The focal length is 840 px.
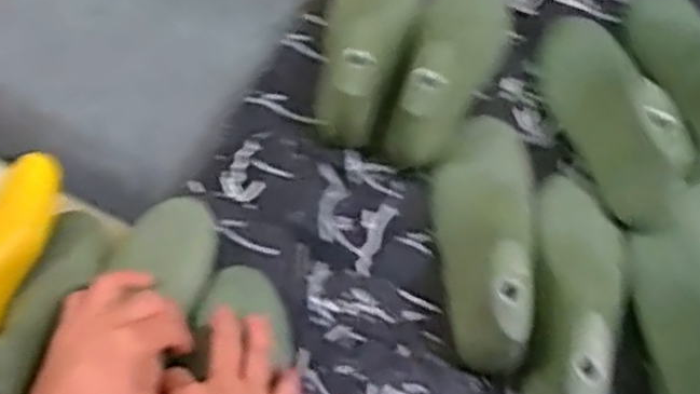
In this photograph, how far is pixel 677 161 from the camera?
59.3 centimetres

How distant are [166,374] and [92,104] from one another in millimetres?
351

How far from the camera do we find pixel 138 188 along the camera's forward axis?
0.75 metres

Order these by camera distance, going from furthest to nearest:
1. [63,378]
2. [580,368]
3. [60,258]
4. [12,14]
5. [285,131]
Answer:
[12,14], [285,131], [60,258], [580,368], [63,378]

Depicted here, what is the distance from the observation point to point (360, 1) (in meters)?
0.70

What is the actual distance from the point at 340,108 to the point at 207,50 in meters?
0.22

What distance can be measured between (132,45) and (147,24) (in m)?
0.03

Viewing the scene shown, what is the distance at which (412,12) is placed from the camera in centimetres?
69.6

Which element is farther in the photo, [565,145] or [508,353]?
[565,145]

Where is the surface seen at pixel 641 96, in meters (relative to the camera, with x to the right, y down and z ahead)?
(0.210, -0.073, 0.628)

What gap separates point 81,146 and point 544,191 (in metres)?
0.41

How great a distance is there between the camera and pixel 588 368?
55.7 centimetres

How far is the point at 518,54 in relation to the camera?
74.4 centimetres

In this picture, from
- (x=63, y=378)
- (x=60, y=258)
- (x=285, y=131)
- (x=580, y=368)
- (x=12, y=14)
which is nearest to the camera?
(x=63, y=378)

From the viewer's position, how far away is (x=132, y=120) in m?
0.78

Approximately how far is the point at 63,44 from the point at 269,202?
0.975ft

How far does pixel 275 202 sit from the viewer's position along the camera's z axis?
2.227 ft

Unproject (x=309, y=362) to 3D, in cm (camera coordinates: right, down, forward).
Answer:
(-3.1, 12.1, 62.6)

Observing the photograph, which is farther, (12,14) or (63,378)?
(12,14)

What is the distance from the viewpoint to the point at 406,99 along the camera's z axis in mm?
641

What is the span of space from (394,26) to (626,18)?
0.708 ft

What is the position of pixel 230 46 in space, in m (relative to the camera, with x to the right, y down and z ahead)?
(-0.117, -0.146, 0.810)
